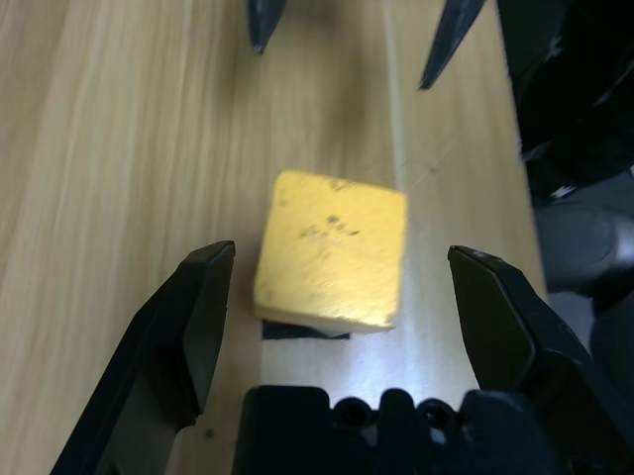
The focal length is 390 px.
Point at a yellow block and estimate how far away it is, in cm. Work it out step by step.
Pixel: (329, 269)
Opposite edges: (264, 242), (400, 265)
Size in the image = √((400 - 264)² + (265 - 242)²) = 138 px
Actual size ≈ 3.8 cm
Depth = focal length · actual size / size in the image = 390 · 3.8 / 138 = 10.7 cm
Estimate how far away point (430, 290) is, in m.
0.23
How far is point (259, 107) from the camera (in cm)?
25.2
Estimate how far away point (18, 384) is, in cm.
19.1
